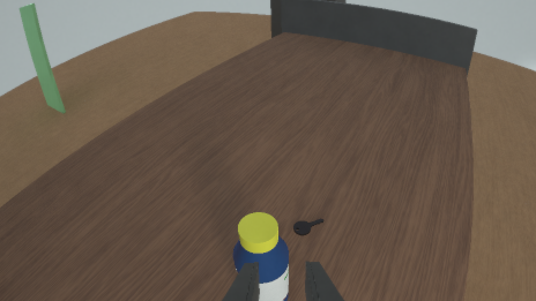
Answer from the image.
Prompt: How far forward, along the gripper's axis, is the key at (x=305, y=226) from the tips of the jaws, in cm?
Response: Looks like 23.2 cm.

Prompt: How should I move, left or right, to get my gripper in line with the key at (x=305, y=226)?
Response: It's right for the key at (x=305, y=226).

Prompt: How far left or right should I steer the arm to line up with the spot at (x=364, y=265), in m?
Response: Roughly 0.092 m to the right.

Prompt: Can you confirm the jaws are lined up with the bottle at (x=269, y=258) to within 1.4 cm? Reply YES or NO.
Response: NO

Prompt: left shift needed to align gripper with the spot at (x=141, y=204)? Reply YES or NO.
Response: YES

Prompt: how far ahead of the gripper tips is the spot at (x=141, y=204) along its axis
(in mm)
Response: Something like 265 mm.

